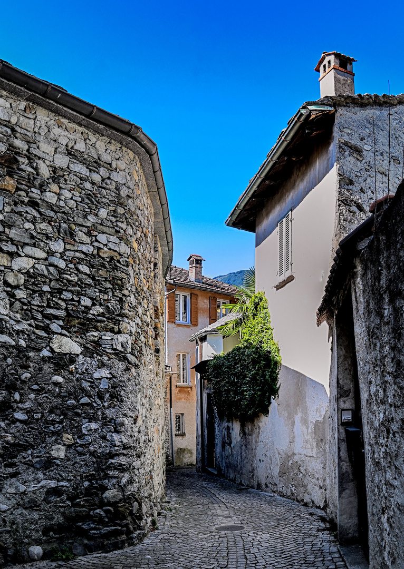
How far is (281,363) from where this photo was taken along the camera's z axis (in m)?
9.88

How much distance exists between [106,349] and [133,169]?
2458 mm

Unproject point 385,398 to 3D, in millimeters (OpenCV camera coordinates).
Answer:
(1391, 867, 3646)

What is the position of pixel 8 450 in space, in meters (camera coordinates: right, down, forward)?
(-1.92, 1.65, 4.76)

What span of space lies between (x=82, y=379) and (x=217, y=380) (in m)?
8.46

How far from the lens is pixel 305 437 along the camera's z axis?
8328 millimetres

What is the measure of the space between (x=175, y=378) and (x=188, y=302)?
3640 millimetres

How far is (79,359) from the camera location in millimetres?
5363

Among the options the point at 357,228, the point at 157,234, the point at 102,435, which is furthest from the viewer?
the point at 157,234

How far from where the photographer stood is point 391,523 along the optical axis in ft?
11.5

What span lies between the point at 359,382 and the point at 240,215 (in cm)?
801

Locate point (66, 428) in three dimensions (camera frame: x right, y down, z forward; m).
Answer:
(-1.44, 1.54, 5.12)

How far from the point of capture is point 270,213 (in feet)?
36.2

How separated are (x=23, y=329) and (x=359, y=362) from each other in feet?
11.3

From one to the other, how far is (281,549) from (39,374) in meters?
3.39

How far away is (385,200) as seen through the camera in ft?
15.2

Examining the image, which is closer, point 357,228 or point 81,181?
point 357,228

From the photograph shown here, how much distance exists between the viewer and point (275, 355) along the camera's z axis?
10234mm

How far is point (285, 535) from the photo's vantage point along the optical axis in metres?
6.14

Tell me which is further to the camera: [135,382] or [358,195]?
[358,195]

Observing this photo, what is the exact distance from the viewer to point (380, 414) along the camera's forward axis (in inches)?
150

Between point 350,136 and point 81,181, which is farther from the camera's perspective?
point 350,136

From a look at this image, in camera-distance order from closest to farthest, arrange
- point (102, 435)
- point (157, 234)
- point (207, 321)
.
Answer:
point (102, 435)
point (157, 234)
point (207, 321)
